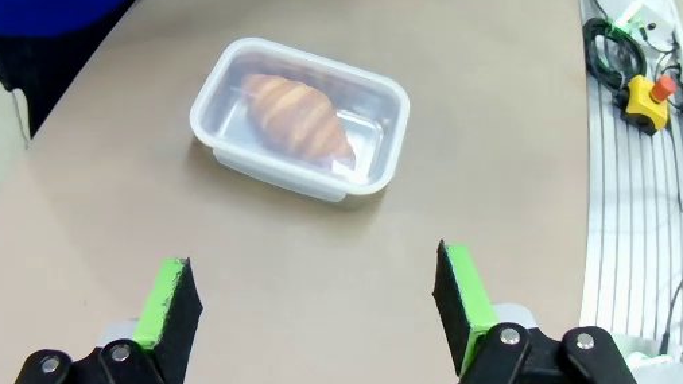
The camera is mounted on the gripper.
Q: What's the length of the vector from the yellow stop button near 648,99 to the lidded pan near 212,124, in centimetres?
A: 73.0 centimeters.
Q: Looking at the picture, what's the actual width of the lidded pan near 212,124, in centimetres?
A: 13.3 centimeters.
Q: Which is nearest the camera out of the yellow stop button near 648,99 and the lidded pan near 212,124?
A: The lidded pan.
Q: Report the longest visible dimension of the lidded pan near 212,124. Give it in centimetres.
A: 19.6 centimeters.
